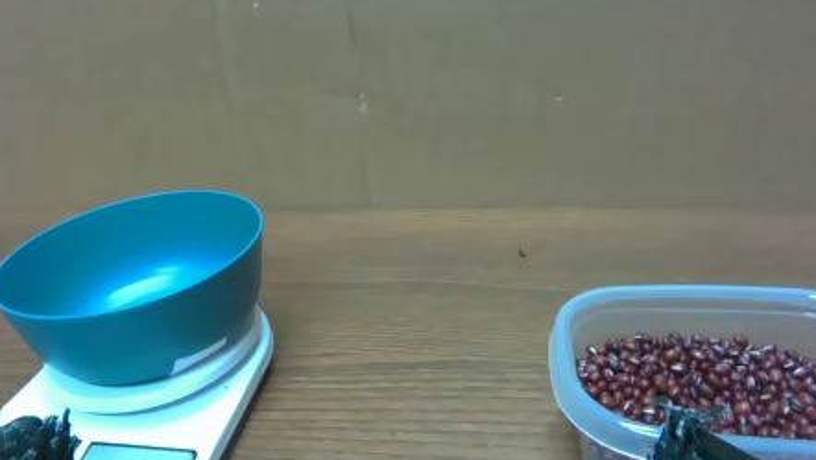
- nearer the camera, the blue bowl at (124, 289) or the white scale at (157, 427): white scale
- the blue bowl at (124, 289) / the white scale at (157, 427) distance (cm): 13.5
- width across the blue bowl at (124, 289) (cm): 13.9
